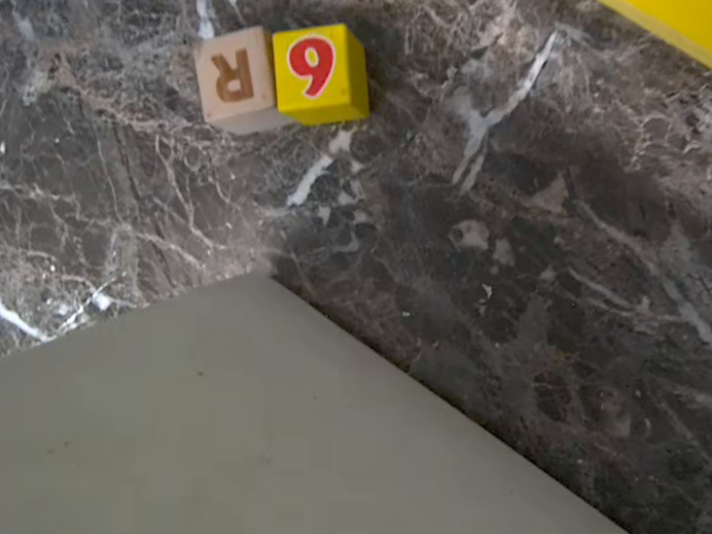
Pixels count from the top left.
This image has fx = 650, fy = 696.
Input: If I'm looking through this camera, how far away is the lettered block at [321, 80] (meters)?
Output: 0.248 meters
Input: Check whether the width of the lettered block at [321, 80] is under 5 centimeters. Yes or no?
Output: yes
